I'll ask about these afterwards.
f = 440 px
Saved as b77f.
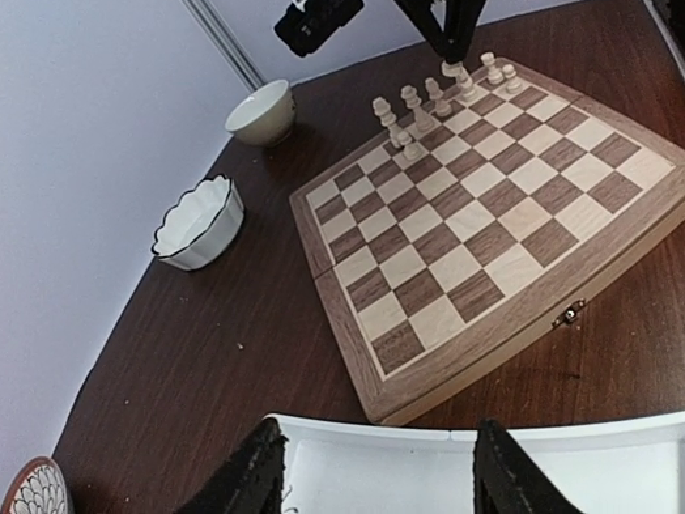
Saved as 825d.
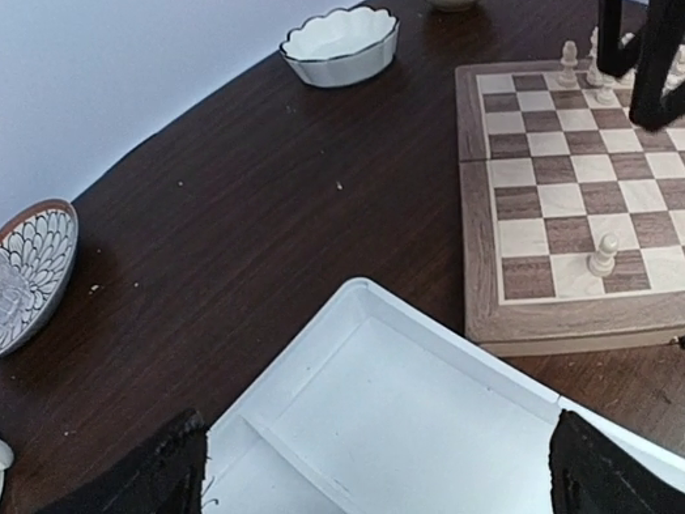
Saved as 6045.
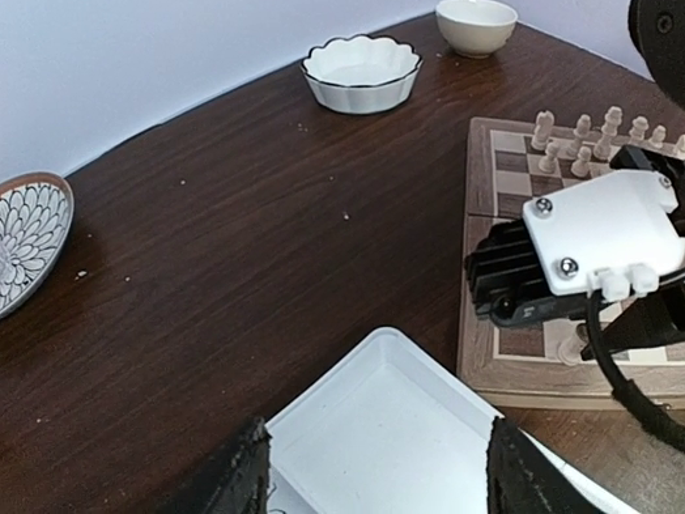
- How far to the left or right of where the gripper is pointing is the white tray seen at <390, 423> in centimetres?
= 0.7 to the right
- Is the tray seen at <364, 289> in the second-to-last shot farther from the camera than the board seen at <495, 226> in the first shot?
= no
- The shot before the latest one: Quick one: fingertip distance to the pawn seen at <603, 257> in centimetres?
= 20.5
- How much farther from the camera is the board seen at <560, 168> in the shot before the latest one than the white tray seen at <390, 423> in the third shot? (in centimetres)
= 5.1
